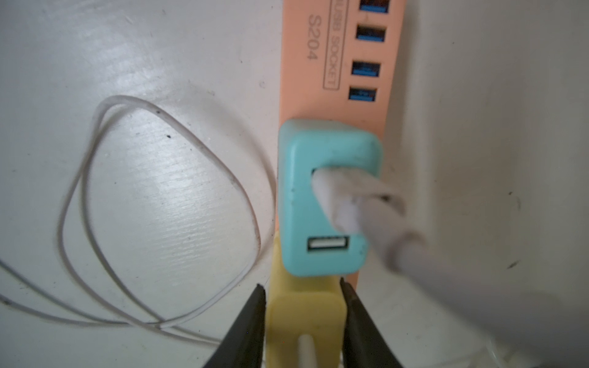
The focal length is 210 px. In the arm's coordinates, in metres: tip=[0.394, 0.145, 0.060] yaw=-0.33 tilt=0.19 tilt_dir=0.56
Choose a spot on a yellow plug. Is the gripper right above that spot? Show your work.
Yellow plug: at (306, 315)
Going straight down, the gripper lands at: (300, 297)
Error right in the image ~ 0.000 m
Error up in the image ~ 0.014 m (as if seen from straight overhead; perspective puts the point's pixel below the landing spot)
Image right, in the arm's axes = (cos(yaw), sin(yaw)) = (cos(-0.33), sin(-0.33)) = (0.946, -0.324)
Image up, in the arm's axes = (-sin(yaw), cos(yaw)) = (0.324, 0.946)
Move = error right * image right + error up * image up = 0.000 * (0.946, -0.324) + 0.014 * (0.324, 0.946) = (0.005, 0.013) m
Target = tip + move = (0.394, 0.145) + (0.005, 0.013) = (0.399, 0.158) m
Distance to move = sqrt(0.005**2 + 0.013**2) = 0.014 m
Lined up (within 0.02 m)? 0.014 < 0.02, so yes
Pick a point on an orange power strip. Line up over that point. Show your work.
Orange power strip: at (301, 95)
Going straight down, the gripper lands at: (300, 297)
Error right in the image ~ 0.002 m
Error up in the image ~ 0.082 m
Image right, in the arm's axes = (cos(yaw), sin(yaw)) = (cos(-0.33), sin(-0.33)) = (0.946, -0.324)
Image up, in the arm's axes = (-sin(yaw), cos(yaw)) = (0.324, 0.946)
Move = error right * image right + error up * image up = 0.002 * (0.946, -0.324) + 0.082 * (0.324, 0.946) = (0.028, 0.077) m
Target = tip + move = (0.394, 0.145) + (0.028, 0.077) = (0.422, 0.222) m
Distance to move = sqrt(0.028**2 + 0.077**2) = 0.082 m
Already lined up (within 0.02 m)? 0.082 >= 0.02, so no
